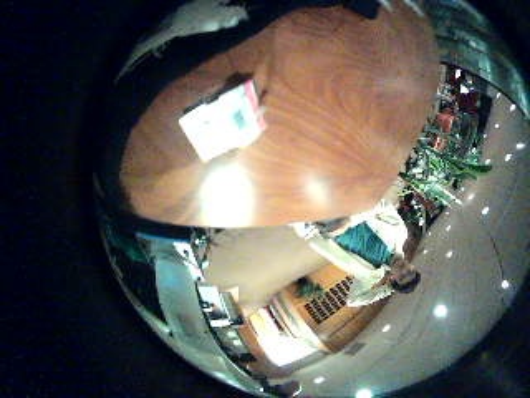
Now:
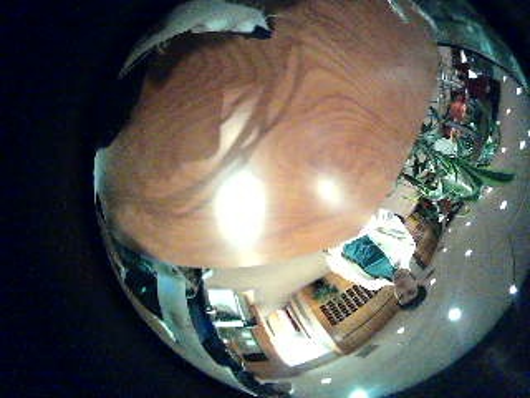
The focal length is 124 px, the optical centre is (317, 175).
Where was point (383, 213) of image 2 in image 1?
[381, 200]
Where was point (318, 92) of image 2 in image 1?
[397, 88]
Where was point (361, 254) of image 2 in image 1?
[358, 241]
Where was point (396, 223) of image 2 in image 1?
[392, 210]
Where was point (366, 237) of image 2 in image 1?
[364, 224]
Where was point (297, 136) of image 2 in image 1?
[386, 107]
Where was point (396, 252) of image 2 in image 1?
[393, 238]
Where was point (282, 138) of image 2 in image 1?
[383, 105]
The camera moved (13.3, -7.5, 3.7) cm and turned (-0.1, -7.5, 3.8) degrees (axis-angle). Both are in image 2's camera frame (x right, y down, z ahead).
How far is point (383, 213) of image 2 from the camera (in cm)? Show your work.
Same point in image 1: (381, 200)
Lens distortion: too large to triangulate
Depth by eye ≈ 68.7 cm
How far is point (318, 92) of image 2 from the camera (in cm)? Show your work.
Same point in image 1: (397, 88)
Lens distortion: too large to triangulate
Depth by eye ≈ 9.2 cm
